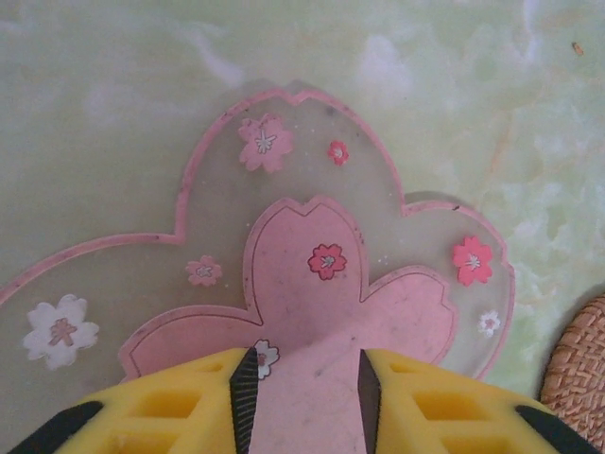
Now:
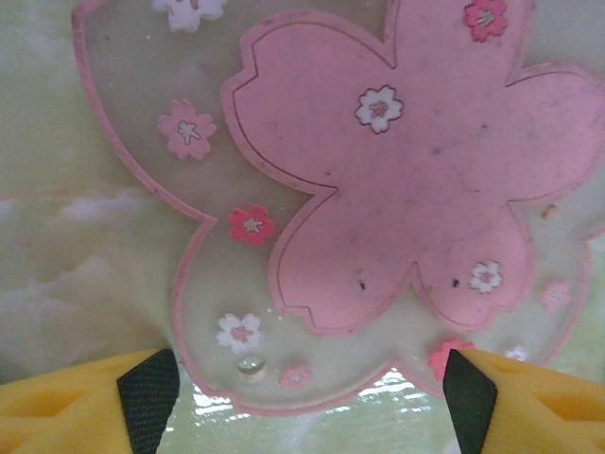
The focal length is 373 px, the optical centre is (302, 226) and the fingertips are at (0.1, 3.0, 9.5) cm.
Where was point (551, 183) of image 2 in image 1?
[426, 358]
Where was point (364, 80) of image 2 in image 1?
[240, 342]
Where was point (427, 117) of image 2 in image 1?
[302, 351]
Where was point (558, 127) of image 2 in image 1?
[414, 315]
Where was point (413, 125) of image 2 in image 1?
[292, 362]
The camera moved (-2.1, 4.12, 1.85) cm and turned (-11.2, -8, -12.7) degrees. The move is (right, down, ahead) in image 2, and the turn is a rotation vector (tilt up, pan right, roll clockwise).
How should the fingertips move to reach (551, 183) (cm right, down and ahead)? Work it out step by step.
Match in image 1: (426, 358)
Lens distortion: small
Corrected for the turn = (426, 358) rotated by (11.2, 8, 12.7) degrees = (453, 315)
Disparity in y = 315 - 183 = 132 px
Pixels from centre = 315 - 226 = 89 px
Depth = (focal length × move down - pixels from centre × move ahead) / disparity = (373 × 4.12 - 89 × 1.85) / 132 = (1536.76 - 164.65) / 132 = 1372.11 / 132 = 10.4 cm
Right of the camera = (x - centre x) × depth / focal length = (551 - 302) × 10.4 / 373 = 6.9 cm
Down from the camera = (y - centre y) × depth / focal length = (183 - 226) × 10.4 / 373 = -1.2 cm
From the fingertips = (right, down, depth) - fingertips = (6.9, -1.2, 10.4) - (0.1, 3.0, 9.5) = (6.8, -4.2, 0.9) cm
Would closing now pinch that exact spot? no
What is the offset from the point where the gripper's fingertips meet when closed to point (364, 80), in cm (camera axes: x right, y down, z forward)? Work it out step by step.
Match in image 1: (240, 342)
Lens distortion: small
Corrected for the turn = (240, 342) rotated by (11.2, 8, 12.7) degrees = (279, 255)
Disparity in y = 255 - 80 = 175 px
Pixels from centre = 255 - 226 = 29 px
Depth = (focal length × move down - pixels from centre × move ahead) / disparity = (373 × 4.12 - 29 × 1.85) / 175 = (1536.76 - 53.65) / 175 = 1483.11 / 175 = 8.5 cm
Right of the camera = (x - centre x) × depth / focal length = (364 - 302) × 8.5 / 373 = 1.4 cm
Down from the camera = (y - centre y) × depth / focal length = (80 - 226) × 8.5 / 373 = -3.3 cm
From the fingertips = (right, down, depth) - fingertips = (1.4, -3.3, 8.5) - (0.1, 3.0, 9.5) = (1.3, -6.3, -1.0) cm
Would closing now pinch that exact spot? no
